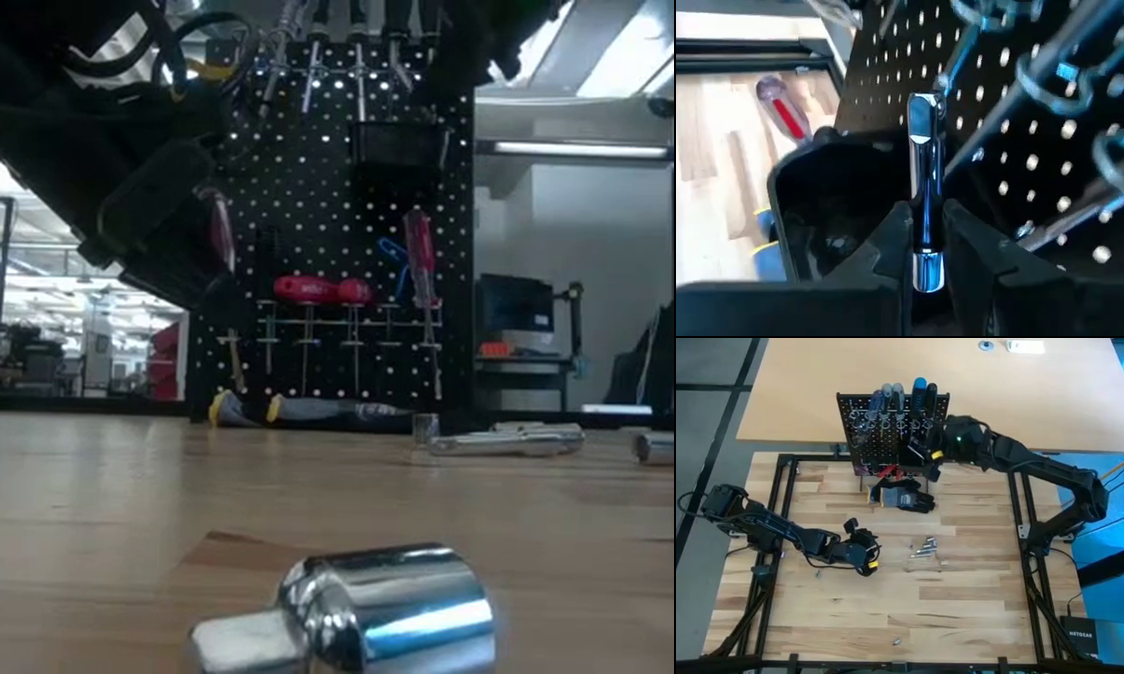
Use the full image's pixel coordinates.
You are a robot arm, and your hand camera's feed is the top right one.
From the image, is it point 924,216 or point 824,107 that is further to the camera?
point 824,107

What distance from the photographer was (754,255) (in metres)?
0.377

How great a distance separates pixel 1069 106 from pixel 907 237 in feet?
0.204

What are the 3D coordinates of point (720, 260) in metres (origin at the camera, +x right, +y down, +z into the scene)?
(-0.219, 0.112, 0.362)

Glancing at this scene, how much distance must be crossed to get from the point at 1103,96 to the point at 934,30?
119 millimetres

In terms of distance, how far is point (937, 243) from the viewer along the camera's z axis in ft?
0.337

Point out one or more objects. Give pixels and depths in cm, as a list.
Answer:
- slim shiny extension bar (921, 200): 10.1 cm

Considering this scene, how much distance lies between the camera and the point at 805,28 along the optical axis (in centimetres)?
66.4

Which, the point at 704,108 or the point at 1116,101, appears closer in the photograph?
the point at 1116,101

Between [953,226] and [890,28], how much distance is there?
0.211m

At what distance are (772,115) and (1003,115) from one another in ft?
0.746

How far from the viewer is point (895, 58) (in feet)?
0.828

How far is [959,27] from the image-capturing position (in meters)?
0.185

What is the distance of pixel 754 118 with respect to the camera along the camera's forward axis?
19.59 inches

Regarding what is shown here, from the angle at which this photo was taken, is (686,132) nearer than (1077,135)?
No

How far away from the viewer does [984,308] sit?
0.067m

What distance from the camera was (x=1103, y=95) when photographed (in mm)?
123

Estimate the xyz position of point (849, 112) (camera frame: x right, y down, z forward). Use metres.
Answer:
(-0.059, -0.064, 0.351)
